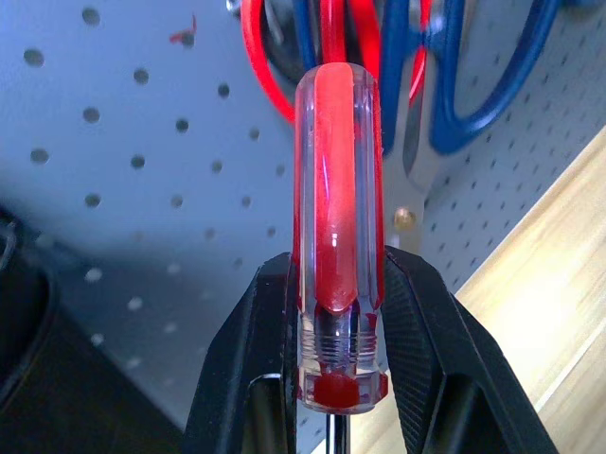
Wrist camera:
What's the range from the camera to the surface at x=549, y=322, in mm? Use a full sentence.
From the lens, the surface at x=549, y=322 is about 282 mm away.
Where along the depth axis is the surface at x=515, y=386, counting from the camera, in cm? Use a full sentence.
Along the camera's viewing axis, the surface at x=515, y=386 is 6.0 cm out.
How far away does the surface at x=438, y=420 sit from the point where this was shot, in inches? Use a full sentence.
The surface at x=438, y=420 is at a depth of 2.5 in.
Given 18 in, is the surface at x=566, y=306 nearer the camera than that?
Yes.
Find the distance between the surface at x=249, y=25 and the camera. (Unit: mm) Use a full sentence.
The depth of the surface at x=249, y=25 is 138 mm.
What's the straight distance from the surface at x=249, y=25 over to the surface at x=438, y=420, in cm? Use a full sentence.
The estimated distance from the surface at x=438, y=420 to the surface at x=249, y=25 is 14.0 cm.
